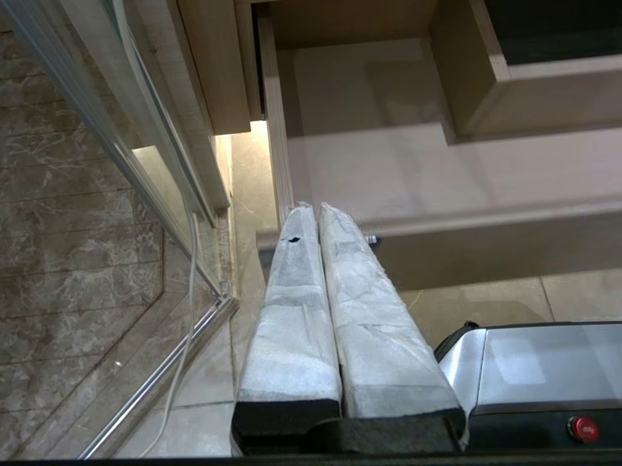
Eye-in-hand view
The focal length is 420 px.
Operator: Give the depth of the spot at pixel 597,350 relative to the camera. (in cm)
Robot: roughly 50.1 cm
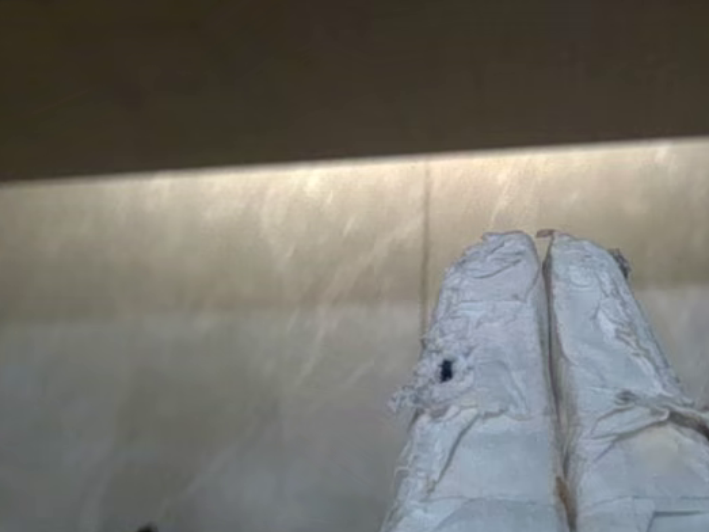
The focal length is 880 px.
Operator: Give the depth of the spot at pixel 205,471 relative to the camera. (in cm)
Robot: roughly 92.1 cm
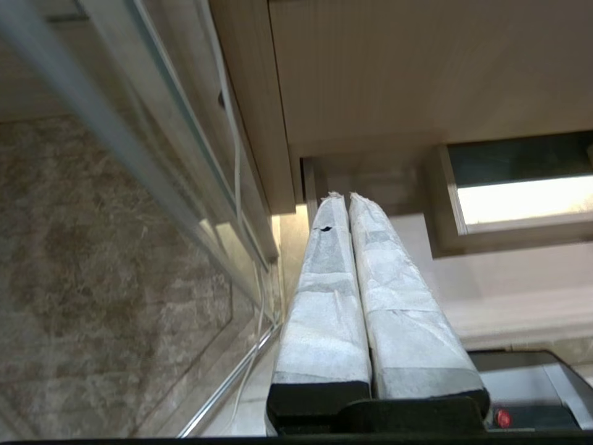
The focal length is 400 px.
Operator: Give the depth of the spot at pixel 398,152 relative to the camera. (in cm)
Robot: roughly 74.9 cm
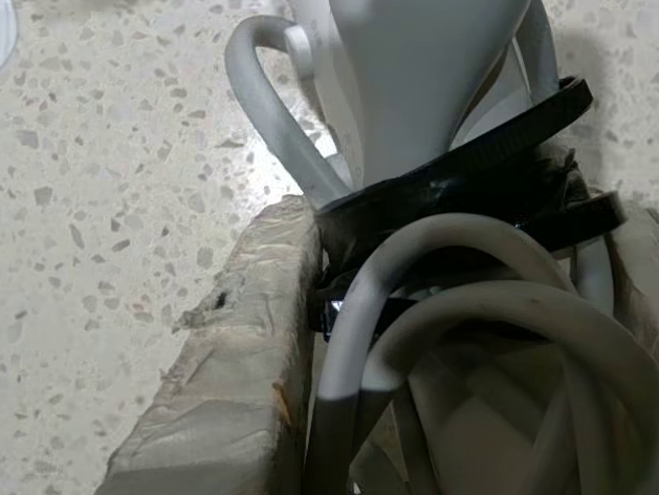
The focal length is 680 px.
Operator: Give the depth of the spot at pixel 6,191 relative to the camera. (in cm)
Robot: roughly 19.7 cm
